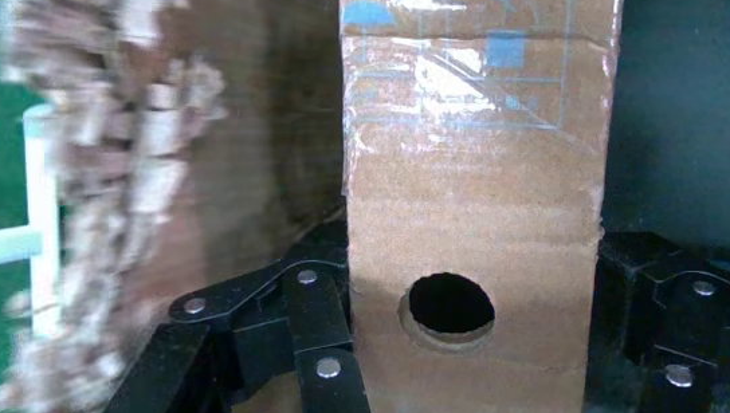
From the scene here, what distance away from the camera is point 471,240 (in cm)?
12.0

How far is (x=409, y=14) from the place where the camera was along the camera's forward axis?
0.112 meters

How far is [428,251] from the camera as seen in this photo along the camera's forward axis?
123 mm

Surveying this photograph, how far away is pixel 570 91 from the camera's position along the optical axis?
10.7 cm

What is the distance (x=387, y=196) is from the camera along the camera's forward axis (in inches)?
4.81

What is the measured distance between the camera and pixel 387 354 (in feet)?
0.430

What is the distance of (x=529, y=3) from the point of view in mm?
105
